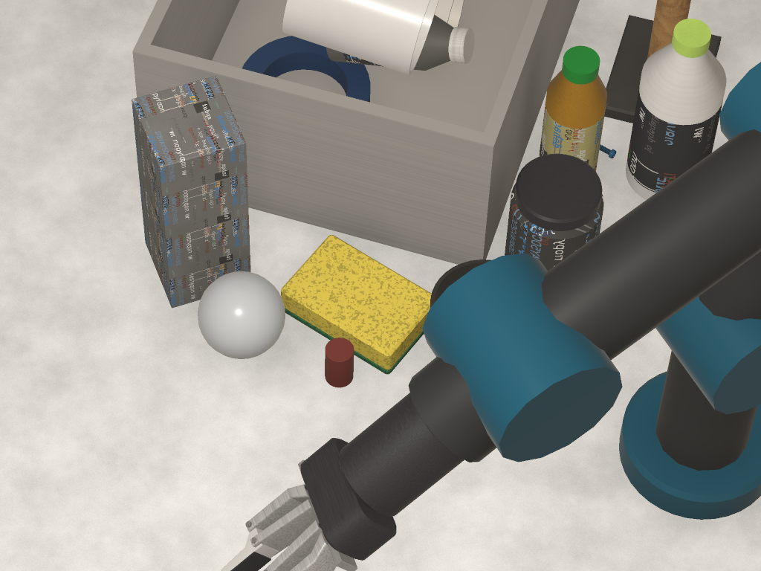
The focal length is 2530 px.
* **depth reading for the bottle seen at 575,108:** 2.07 metres
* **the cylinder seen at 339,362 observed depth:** 2.01 metres
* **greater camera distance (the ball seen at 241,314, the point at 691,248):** the ball seen at 241,314
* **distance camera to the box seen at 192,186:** 1.96 metres
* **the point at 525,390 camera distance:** 1.63 metres
